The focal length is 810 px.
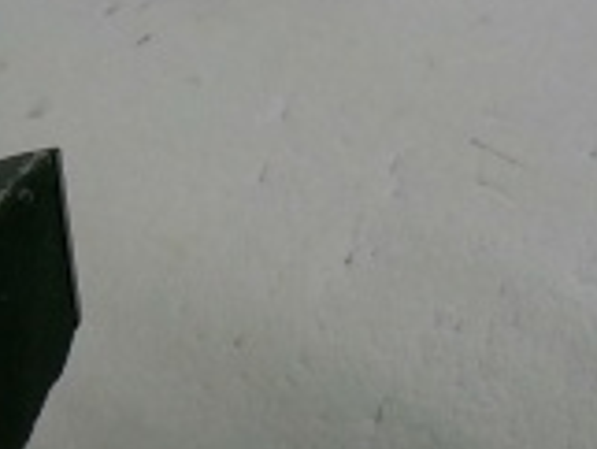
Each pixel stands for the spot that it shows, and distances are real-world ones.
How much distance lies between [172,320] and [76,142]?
5.1cm

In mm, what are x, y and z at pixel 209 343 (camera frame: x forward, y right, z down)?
(145, -16, 22)

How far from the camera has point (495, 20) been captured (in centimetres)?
20.3

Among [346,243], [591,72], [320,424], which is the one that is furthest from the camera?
[591,72]

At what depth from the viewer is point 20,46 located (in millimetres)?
194

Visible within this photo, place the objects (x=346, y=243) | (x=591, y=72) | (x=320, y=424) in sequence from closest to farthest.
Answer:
(x=320, y=424)
(x=346, y=243)
(x=591, y=72)

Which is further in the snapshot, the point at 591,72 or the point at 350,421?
the point at 591,72

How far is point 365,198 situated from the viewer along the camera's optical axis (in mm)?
167

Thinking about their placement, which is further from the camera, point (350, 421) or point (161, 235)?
point (161, 235)

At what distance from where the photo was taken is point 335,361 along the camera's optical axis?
0.143 m

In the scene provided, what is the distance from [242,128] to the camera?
17.8 centimetres

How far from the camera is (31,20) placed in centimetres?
20.0

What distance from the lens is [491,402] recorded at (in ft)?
0.457

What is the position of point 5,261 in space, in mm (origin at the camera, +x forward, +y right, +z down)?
(89, -32, 4)

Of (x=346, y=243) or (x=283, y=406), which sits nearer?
(x=283, y=406)

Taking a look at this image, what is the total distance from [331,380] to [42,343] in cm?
5.8

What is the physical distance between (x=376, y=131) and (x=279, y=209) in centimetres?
3.1

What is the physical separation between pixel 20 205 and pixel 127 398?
0.055 meters

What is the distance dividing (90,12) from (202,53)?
33 mm

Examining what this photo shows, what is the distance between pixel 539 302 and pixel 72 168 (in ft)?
0.323

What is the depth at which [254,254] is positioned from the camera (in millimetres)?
158

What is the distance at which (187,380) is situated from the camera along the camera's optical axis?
0.462ft

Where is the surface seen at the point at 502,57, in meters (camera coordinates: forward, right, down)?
(0.194, 0.049, -0.040)
